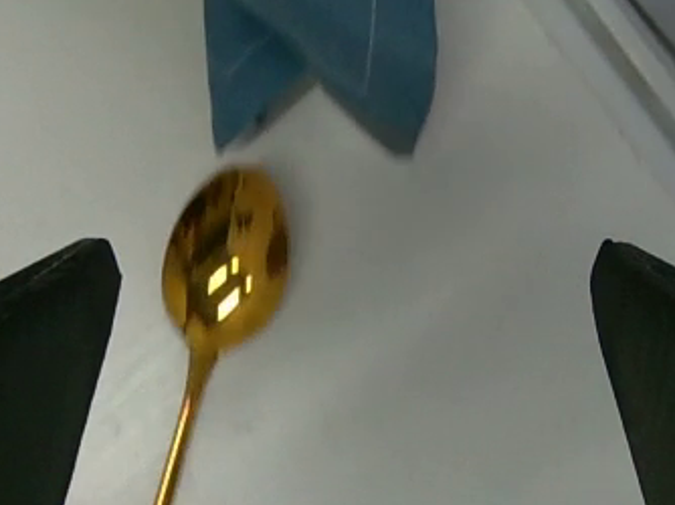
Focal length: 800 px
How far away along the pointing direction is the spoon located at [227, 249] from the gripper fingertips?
66 mm
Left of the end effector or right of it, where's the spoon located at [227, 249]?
left
